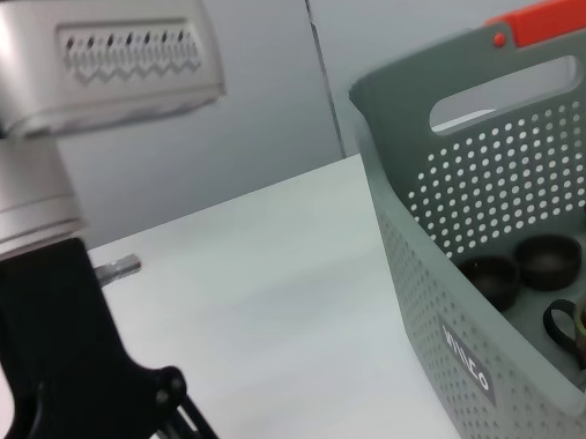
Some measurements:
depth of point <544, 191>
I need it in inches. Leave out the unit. 20.1
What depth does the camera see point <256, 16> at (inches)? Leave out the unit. 29.9
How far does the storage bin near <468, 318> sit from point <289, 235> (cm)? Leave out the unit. 36.8
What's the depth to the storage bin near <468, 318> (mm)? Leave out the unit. 302
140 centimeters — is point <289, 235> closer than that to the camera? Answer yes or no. Yes
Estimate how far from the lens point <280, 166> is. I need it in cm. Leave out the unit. 85.0
